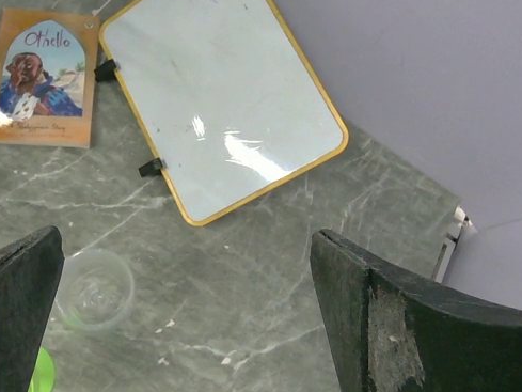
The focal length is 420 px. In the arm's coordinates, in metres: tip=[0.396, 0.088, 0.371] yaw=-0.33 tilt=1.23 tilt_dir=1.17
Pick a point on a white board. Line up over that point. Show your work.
White board: pixel (233, 108)
Going straight down, the gripper lands at: (136, 303)
Gap right in the picture ≈ 0.095 m
Gap up in the picture ≈ 0.216 m
Picture right, in the arm's axes = (cos(yaw), sin(yaw)) = (cos(-0.33), sin(-0.33)) = (0.946, -0.324)
Picture up, in the arm's axes = (-sin(yaw), cos(yaw)) = (0.324, 0.946)
Move = gap right × picture right + gap up × picture up = 0.095 × (0.946, -0.324) + 0.216 × (0.324, 0.946) = (0.160, 0.174) m
New position = tip + move = (0.396, 0.088) + (0.160, 0.174) = (0.556, 0.262) m
Length of the move = √(0.160² + 0.174²) = 0.236 m
Already lined up (within 0.02 m)? 0.236 ≥ 0.02, so no
